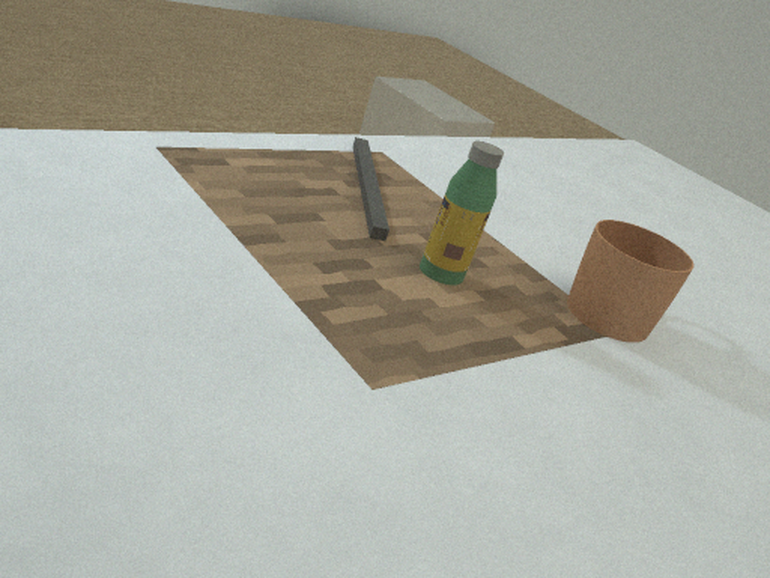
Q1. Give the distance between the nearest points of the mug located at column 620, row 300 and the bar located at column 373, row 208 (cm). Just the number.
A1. 19.2

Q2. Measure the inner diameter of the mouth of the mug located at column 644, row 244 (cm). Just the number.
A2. 9.5

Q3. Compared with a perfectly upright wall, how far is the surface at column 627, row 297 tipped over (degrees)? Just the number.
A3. 4

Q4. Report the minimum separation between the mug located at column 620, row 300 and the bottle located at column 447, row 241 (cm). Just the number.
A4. 10.5

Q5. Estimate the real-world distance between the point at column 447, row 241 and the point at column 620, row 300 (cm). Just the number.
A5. 17.1

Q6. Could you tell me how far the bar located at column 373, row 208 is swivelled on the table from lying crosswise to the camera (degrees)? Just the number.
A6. 84

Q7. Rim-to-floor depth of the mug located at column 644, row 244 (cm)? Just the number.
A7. 7.9

